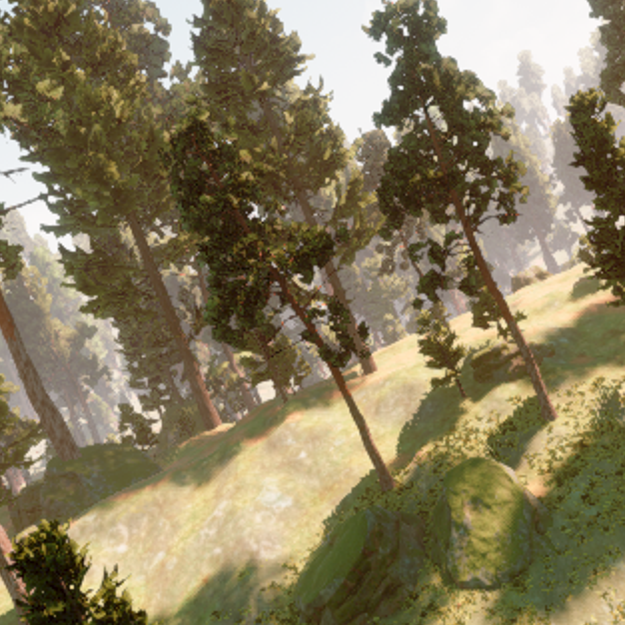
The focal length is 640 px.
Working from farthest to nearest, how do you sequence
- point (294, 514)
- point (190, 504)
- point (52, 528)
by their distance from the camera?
point (190, 504)
point (294, 514)
point (52, 528)

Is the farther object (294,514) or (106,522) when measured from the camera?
(106,522)

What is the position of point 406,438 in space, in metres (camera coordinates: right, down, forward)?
(6.28, 8.28, 42.01)

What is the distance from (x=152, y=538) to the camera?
43.4 m

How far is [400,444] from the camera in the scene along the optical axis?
4169cm

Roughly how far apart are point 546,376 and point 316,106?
30090 mm

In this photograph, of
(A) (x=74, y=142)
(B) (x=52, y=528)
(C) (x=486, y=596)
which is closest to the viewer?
(B) (x=52, y=528)

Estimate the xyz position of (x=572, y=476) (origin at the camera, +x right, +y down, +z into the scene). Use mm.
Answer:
(12663, 7933, 30533)

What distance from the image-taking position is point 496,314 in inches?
1673

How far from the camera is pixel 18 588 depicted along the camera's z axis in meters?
38.1

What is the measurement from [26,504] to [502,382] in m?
43.3

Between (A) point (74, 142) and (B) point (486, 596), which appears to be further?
(A) point (74, 142)

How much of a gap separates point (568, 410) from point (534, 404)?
204 centimetres

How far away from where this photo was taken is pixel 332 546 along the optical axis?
110ft

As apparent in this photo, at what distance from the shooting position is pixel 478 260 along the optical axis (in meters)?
34.1

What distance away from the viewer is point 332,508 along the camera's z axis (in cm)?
3943

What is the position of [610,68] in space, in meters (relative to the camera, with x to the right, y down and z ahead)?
(20.37, -16.64, 42.54)

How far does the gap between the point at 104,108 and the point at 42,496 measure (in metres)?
32.2

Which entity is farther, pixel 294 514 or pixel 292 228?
pixel 294 514

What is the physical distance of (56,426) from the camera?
2161 inches

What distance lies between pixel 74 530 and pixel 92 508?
2.26 m

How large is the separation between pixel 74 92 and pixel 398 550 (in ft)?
159

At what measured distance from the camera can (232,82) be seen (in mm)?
57884
